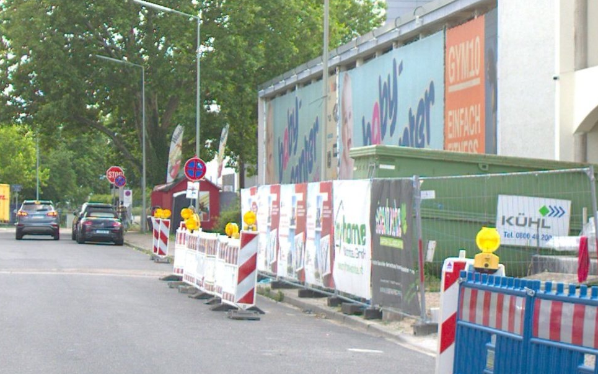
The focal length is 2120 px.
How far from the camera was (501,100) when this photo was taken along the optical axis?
56117 millimetres

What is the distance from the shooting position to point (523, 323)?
49.1ft

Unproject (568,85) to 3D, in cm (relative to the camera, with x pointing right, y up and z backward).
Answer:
(663, 249, -5290)

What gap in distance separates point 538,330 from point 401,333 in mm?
11423

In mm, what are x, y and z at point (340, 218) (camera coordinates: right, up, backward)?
(684, -503, -35066)

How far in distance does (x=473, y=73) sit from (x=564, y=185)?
1818 cm

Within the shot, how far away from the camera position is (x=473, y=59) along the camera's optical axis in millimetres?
59366

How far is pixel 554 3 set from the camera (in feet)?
174

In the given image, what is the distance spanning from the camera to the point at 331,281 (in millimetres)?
37428

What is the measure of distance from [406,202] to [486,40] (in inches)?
1154

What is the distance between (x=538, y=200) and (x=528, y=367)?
27.3 meters

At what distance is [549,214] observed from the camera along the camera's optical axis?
41.7m

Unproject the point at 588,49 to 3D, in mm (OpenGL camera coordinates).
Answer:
(6348, 2991, -47196)

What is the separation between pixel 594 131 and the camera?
4714cm

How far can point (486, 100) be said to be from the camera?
57.7 metres

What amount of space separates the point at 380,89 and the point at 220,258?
3755cm

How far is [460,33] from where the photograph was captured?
61333 millimetres
